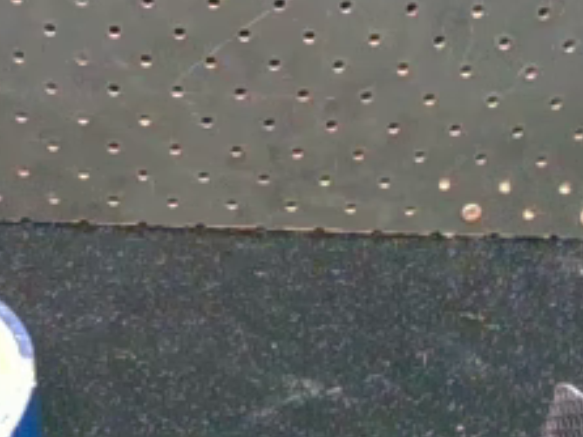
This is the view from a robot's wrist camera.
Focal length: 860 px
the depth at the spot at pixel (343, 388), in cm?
In camera coordinates, the spot at pixel (343, 388) has a depth of 31.7 centimetres.
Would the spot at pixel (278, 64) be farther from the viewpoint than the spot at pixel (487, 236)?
No
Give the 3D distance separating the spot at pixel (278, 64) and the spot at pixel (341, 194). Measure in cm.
In the real scene, the spot at pixel (278, 64) and the spot at pixel (341, 194) are separated by 6.7 centimetres, point to point.
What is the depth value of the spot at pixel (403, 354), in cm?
From the lens, the spot at pixel (403, 354) is about 33.5 centimetres away.
